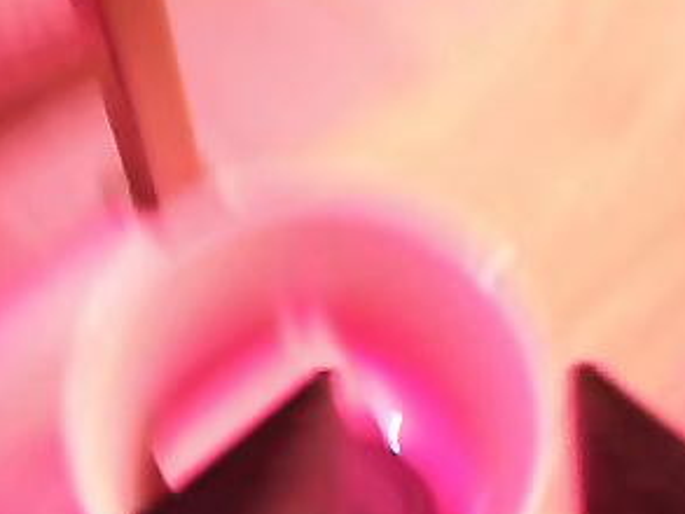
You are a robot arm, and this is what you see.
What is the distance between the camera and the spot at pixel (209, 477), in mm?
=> 101 millimetres
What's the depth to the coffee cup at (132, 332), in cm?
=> 19.0 centimetres
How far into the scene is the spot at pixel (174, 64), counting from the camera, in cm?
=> 47.1 centimetres
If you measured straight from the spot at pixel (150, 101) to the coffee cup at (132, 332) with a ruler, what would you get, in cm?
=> 30.4 centimetres
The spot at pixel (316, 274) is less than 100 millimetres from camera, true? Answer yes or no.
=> no
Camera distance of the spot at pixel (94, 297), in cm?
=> 27.6 centimetres
